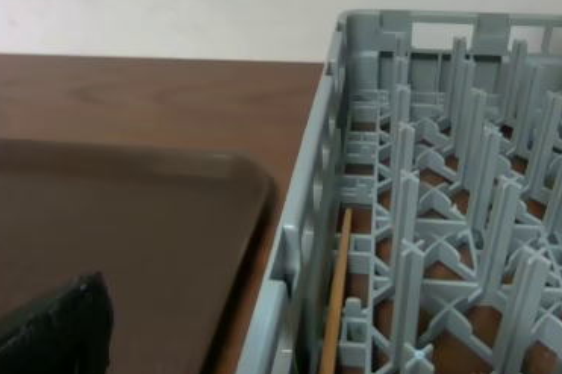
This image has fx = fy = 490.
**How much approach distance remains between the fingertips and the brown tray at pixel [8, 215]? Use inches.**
9.1

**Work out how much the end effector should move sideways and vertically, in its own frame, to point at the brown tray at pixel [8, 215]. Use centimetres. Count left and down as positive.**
[+25.1, +13.7]

